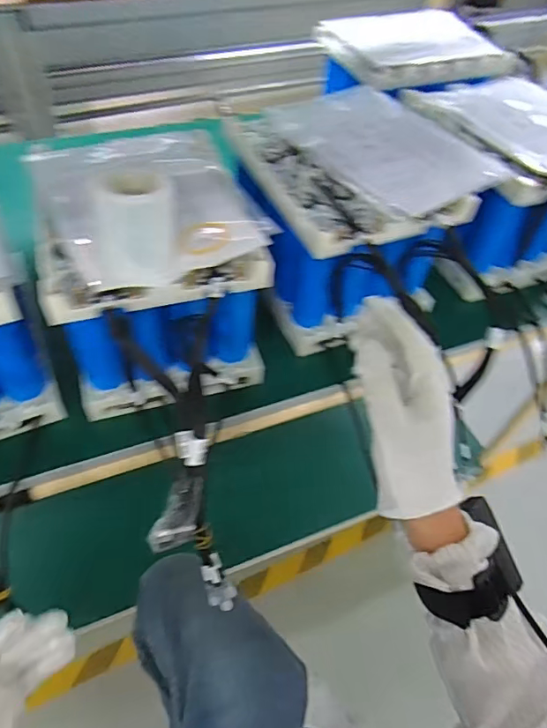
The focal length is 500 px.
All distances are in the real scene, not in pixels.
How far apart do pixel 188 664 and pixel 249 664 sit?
0.219 ft

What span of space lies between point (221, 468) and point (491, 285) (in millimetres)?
451

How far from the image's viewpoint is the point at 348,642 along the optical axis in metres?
1.03

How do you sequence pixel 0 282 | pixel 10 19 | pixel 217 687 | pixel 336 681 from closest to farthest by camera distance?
pixel 0 282 → pixel 217 687 → pixel 10 19 → pixel 336 681

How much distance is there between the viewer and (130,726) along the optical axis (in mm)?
914

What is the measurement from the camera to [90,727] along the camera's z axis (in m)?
0.89

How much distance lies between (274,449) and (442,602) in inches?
17.41

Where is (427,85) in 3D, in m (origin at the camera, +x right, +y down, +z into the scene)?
(0.198, -0.358, 0.636)

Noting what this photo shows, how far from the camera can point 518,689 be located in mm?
318

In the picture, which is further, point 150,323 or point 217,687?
point 217,687

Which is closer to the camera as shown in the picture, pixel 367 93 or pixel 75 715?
pixel 367 93

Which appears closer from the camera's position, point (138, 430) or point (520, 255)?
point (138, 430)

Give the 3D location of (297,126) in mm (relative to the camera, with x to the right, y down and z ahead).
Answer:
(27, -268, 559)

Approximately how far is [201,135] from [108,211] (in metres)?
0.21

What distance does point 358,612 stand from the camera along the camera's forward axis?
1.04m

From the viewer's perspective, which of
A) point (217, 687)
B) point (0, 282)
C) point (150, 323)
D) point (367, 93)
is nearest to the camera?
point (0, 282)

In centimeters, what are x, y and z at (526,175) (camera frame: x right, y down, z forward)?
(25.3, -18.8, 49.6)

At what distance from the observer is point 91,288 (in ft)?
1.22

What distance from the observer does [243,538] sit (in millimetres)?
775

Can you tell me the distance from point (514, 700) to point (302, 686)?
243 mm

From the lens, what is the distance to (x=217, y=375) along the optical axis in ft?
1.61

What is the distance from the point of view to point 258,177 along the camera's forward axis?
49.2 cm

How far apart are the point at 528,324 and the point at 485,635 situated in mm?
400
